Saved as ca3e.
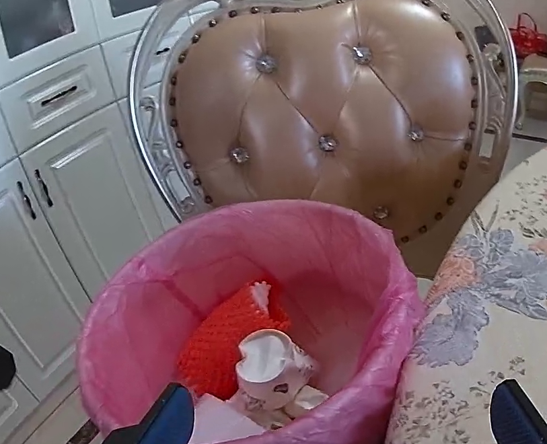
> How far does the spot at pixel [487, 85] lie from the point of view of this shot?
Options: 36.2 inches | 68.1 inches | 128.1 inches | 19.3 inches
19.3 inches
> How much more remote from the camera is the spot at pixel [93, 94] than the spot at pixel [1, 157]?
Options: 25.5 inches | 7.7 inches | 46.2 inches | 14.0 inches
7.7 inches
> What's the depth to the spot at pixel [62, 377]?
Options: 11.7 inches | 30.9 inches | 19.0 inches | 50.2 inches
50.2 inches
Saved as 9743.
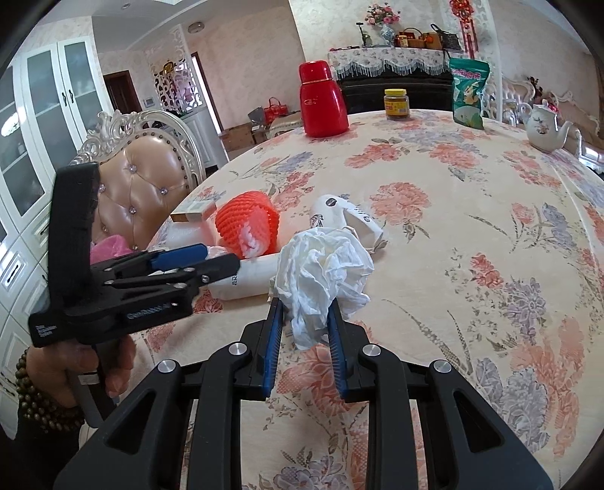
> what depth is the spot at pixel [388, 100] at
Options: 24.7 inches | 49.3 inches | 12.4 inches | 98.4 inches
24.7 inches
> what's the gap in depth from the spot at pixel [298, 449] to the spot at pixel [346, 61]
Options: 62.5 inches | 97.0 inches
62.5 inches
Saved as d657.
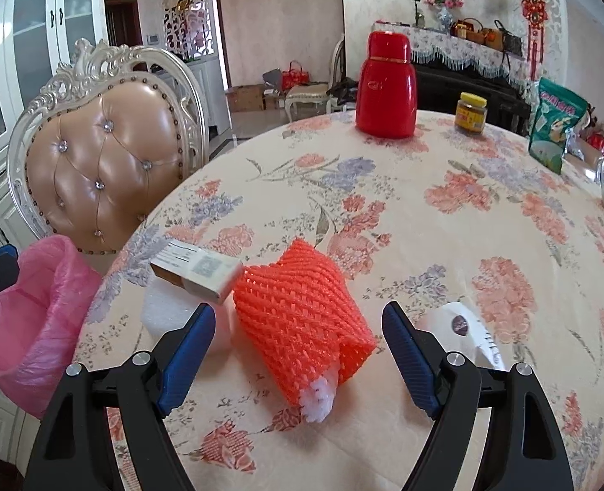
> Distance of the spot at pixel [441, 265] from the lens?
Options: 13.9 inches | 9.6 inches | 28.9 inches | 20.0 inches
9.6 inches
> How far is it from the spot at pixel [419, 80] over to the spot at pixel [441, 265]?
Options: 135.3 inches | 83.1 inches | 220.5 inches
83.1 inches
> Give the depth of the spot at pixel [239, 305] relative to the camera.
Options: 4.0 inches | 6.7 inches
6.7 inches
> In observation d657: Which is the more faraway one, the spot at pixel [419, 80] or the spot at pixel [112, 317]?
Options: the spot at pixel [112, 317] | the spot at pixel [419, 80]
the spot at pixel [419, 80]
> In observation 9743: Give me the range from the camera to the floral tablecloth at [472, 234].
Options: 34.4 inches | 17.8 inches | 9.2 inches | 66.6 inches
9.2 inches
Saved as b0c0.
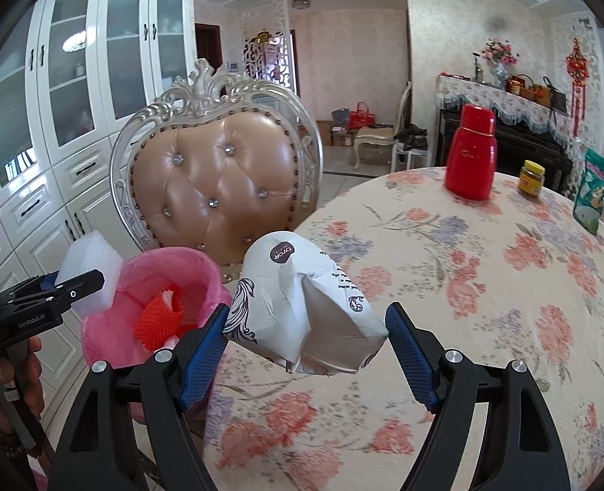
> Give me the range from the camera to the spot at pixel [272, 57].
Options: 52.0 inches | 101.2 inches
101.2 inches
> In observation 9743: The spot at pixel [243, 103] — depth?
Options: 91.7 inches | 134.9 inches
134.9 inches
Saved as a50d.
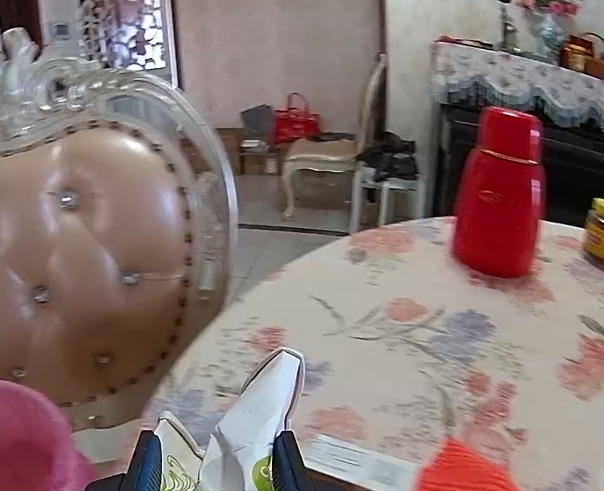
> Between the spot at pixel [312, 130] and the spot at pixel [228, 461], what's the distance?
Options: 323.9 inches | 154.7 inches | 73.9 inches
154.7 inches
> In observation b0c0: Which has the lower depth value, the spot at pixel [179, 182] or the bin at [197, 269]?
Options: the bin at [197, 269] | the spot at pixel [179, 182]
the bin at [197, 269]
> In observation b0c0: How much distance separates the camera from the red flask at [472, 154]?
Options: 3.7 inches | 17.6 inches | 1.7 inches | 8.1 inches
17.6 inches
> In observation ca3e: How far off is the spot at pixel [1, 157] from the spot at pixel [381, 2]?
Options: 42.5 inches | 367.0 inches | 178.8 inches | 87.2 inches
42.5 inches
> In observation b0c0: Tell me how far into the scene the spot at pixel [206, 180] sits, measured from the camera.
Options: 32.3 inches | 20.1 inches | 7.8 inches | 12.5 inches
20.1 inches
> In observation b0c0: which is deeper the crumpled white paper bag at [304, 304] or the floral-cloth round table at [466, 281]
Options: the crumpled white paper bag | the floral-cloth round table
the floral-cloth round table
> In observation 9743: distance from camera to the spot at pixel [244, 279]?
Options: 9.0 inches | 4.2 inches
9.0 inches
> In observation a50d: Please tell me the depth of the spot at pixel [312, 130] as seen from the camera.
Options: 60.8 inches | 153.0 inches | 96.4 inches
153.0 inches
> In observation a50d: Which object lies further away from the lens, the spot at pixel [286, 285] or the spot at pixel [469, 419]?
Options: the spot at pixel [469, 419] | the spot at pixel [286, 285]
the spot at pixel [286, 285]
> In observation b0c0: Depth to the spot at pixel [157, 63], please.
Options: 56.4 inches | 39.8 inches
39.8 inches
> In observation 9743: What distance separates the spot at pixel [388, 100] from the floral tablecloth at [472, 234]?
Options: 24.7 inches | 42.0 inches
24.7 inches
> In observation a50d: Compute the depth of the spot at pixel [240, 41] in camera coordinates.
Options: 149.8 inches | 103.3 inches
149.8 inches
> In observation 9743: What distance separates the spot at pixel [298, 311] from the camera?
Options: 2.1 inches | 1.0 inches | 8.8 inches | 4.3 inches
4.3 inches
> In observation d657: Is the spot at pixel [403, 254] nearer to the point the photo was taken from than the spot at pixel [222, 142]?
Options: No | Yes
Yes
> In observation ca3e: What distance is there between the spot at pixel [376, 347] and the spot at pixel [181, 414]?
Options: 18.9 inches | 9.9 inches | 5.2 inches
5.2 inches
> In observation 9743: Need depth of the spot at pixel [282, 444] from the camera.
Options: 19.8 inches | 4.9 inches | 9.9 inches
4.9 inches
